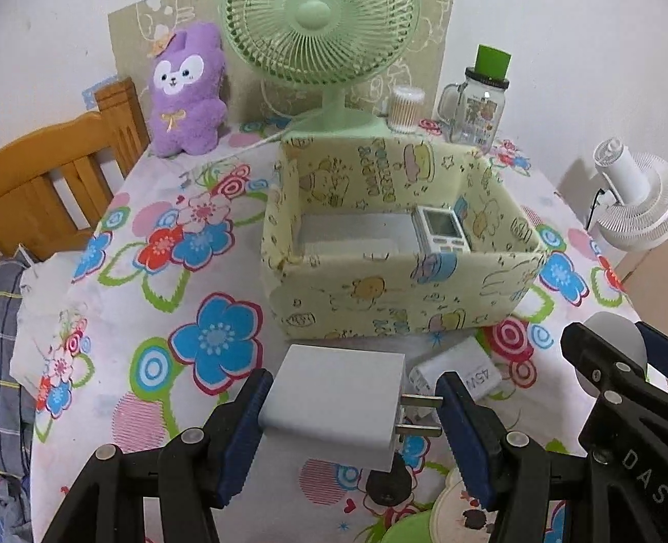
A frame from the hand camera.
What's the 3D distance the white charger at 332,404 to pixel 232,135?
51.2 cm
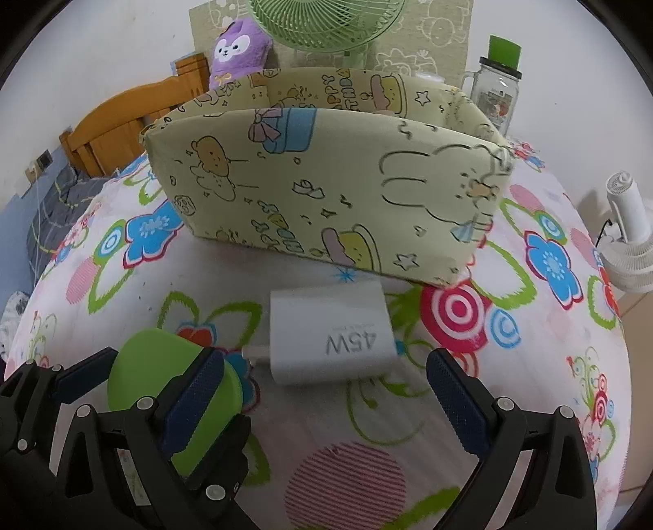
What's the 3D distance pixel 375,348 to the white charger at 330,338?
2.0 cm
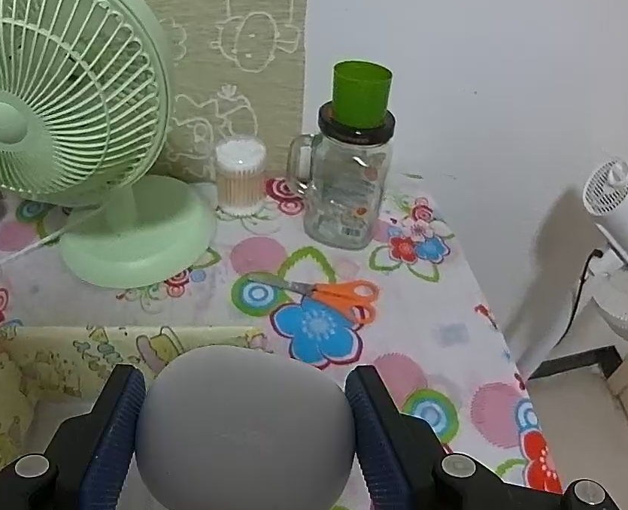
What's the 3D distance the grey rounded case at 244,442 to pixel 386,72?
36.5 cm
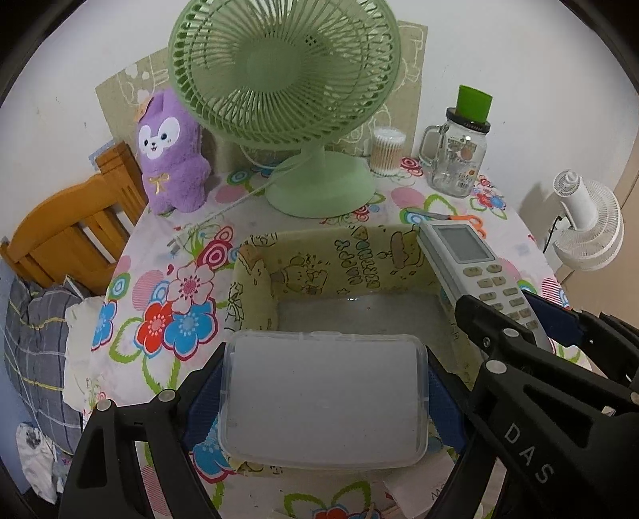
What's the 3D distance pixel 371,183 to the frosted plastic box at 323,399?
34.5 cm
